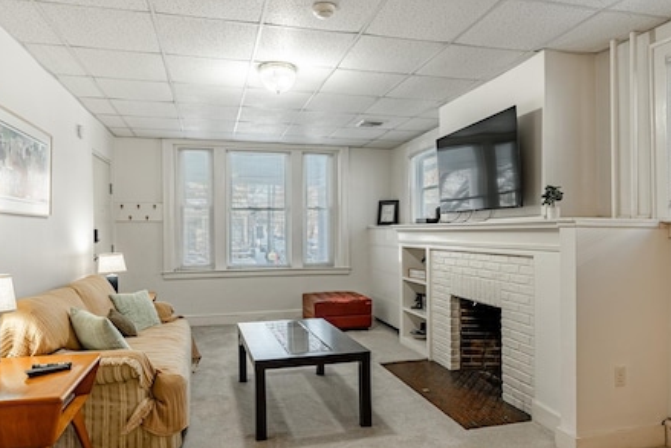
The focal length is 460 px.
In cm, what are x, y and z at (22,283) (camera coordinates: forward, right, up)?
(299, -208, -40)

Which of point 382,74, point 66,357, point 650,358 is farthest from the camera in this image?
point 382,74

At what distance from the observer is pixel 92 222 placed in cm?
475

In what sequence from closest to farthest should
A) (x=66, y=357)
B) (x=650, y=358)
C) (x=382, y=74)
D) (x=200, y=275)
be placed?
(x=66, y=357)
(x=650, y=358)
(x=382, y=74)
(x=200, y=275)

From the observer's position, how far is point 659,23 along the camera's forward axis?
2817 mm

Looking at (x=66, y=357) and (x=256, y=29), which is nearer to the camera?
(x=66, y=357)

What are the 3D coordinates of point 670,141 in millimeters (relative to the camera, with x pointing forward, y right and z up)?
(2771, 1958, 480)

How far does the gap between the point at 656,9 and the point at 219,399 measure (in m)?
3.71

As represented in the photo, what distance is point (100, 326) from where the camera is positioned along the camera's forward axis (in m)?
2.81

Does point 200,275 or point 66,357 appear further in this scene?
point 200,275

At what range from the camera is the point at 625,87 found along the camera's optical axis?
303cm

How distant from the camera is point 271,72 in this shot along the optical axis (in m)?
3.35

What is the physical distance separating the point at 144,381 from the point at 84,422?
1.20ft

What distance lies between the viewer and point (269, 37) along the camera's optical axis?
2.95 metres

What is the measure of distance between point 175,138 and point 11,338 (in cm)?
400

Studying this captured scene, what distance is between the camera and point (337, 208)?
670 centimetres

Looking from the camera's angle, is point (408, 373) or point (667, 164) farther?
point (408, 373)

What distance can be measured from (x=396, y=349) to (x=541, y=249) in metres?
2.32

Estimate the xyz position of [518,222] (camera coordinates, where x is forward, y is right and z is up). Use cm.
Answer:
(316, 124, 1)

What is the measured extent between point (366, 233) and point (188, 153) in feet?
8.94

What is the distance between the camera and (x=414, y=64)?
137 inches

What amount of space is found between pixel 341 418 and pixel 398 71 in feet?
8.45

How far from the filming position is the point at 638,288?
2.69 meters
